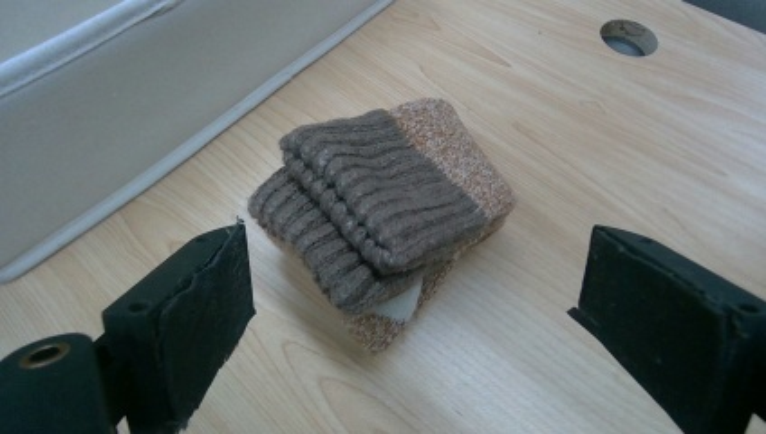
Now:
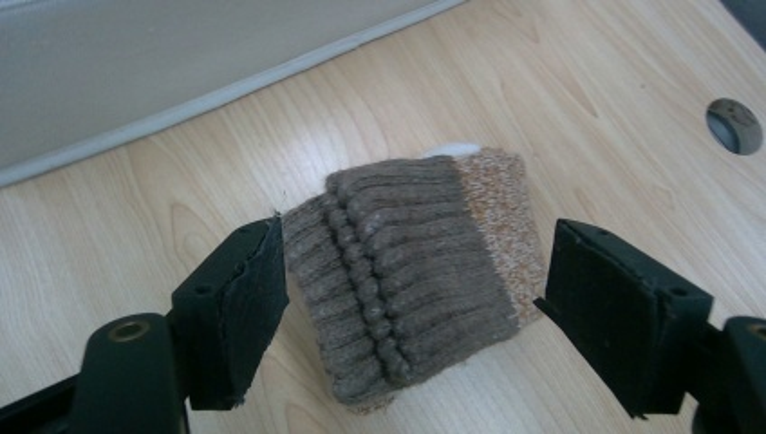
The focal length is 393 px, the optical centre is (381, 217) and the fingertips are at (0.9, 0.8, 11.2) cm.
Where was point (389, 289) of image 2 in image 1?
[353, 200]
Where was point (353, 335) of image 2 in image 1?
[338, 251]
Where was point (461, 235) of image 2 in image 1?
[410, 161]
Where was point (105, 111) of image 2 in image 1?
[94, 181]
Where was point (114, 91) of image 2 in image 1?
[97, 159]
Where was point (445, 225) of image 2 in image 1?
[393, 156]
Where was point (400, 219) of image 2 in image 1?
[348, 152]
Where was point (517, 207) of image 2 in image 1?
[454, 132]
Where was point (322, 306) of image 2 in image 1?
[305, 237]
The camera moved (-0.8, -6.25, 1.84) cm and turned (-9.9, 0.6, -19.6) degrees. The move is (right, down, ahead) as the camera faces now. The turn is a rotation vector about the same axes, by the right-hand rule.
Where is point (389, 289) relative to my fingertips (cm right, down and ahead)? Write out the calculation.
In image 1: (353, 200)
Lens distortion: small
With the camera's turn undone = (353, 200) rotated by (9.9, -0.6, 19.6) degrees = (367, 123)
Parallax in y = 123 − 289 = -166 px
Pixels from centre = 123 − 217 = -94 px
Depth = (focal length × move down − pixels from centre × move ahead) / parallax = (393 × (-6.25) − (-94) × 1.84) / (-166) = (-2456.25 − (-172.96)) / (-166) = -2283.29 / (-166) = 13.8 cm
Right of the camera = (x − centre x) × depth / focal length = (389 − 381) × 13.8 / 393 = 0.3 cm
Down from the camera = (y − centre y) × depth / focal length = (289 − 217) × 13.8 / 393 = 2.5 cm
From the fingertips = (right, down, depth) − fingertips = (0.3, 2.5, 13.8) − (0.9, 0.8, 11.2) = (-0.6, 1.7, 2.6) cm
Between the fingers? no
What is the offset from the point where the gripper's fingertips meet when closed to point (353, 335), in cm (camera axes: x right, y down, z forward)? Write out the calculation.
In image 1: (338, 251)
Lens distortion: small
With the camera's turn undone = (338, 251) rotated by (9.9, -0.6, 19.6) degrees = (336, 167)
Parallax in y = 167 − 335 = -168 px
Pixels from centre = 167 − 217 = -50 px
Depth = (focal length × move down − pixels from centre × move ahead) / parallax = (393 × (-6.25) − (-50) × 1.84) / (-168) = (-2456.25 − (-92)) / (-168) = -2364.25 / (-168) = 14.1 cm
Right of the camera = (x − centre x) × depth / focal length = (353 − 381) × 14.1 / 393 = -1.0 cm
Down from the camera = (y − centre y) × depth / focal length = (335 − 217) × 14.1 / 393 = 4.2 cm
From the fingertips = (right, down, depth) − fingertips = (-1.0, 4.2, 14.1) − (0.9, 0.8, 11.2) = (-1.9, 3.4, 2.9) cm
Between the fingers? no
